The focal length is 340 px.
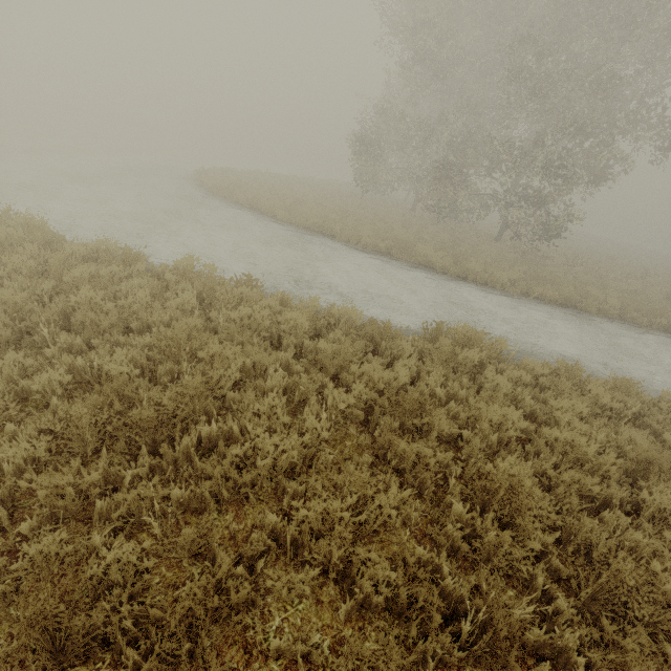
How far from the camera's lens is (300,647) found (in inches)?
93.4

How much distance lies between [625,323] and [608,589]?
12.9m

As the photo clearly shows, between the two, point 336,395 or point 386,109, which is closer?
point 336,395

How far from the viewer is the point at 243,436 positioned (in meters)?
4.08

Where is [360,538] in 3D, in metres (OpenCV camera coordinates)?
(0.24, 1.96, 3.24)

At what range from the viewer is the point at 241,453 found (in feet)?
11.8

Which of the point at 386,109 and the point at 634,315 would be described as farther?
the point at 386,109

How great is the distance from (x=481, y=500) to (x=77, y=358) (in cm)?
515

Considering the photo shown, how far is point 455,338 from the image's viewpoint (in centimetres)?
734

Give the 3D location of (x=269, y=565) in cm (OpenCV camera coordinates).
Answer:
(-59, 206, 300)

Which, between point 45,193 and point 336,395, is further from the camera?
point 45,193

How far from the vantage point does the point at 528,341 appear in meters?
9.16

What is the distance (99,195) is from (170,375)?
13.7 metres

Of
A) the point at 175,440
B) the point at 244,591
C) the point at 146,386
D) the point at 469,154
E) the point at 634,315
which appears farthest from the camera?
the point at 469,154

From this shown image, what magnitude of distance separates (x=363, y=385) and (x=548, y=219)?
664 inches

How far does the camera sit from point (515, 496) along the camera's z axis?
3.55 m

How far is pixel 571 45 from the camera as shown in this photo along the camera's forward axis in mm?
13883

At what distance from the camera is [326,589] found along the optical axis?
115 inches

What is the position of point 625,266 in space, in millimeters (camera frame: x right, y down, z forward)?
(18739, -4439, 21688)

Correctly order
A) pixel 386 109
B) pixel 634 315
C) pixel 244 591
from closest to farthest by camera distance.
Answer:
1. pixel 244 591
2. pixel 634 315
3. pixel 386 109

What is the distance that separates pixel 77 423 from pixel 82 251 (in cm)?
516

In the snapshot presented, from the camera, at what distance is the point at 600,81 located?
1343 cm
